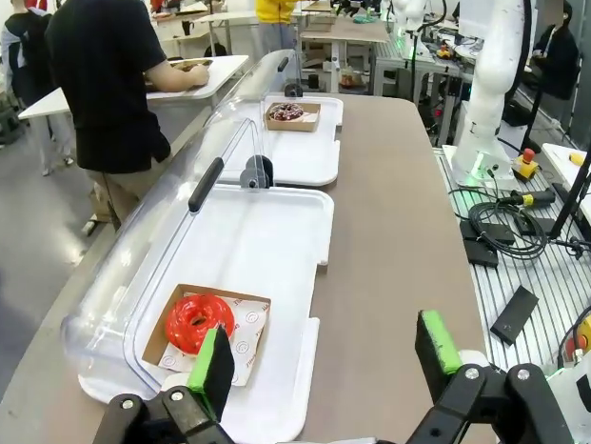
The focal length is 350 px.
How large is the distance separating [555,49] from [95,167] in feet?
9.444

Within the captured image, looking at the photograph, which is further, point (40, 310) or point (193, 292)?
point (40, 310)

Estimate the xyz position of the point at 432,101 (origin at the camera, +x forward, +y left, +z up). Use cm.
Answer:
(262.3, -114.7, 100.9)

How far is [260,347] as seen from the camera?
422mm

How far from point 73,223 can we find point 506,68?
2.349 metres

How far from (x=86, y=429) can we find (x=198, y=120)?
2.854m

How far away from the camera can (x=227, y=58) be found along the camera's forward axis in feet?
5.097

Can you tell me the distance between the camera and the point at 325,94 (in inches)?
43.25

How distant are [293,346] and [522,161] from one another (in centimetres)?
98.4

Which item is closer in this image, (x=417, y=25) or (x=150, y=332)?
(x=150, y=332)

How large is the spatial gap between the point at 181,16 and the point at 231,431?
172.72 inches

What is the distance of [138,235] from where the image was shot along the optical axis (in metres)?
0.355

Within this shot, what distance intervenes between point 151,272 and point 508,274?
2.431 ft

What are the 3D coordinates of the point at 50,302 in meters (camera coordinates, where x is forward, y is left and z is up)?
(1.457, 1.280, -0.417)

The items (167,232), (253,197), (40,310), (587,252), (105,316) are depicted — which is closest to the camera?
(105,316)

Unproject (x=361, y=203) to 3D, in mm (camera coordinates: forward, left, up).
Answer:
(660, -127, 36)

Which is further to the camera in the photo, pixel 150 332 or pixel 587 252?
pixel 587 252

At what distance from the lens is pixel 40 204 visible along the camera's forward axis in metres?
2.087

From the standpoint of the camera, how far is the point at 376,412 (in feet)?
1.192

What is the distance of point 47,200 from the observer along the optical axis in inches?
83.50

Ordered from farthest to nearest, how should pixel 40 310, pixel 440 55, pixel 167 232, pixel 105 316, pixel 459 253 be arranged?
pixel 440 55
pixel 40 310
pixel 459 253
pixel 167 232
pixel 105 316

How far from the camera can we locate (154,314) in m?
0.459

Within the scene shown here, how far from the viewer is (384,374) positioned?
0.401 metres
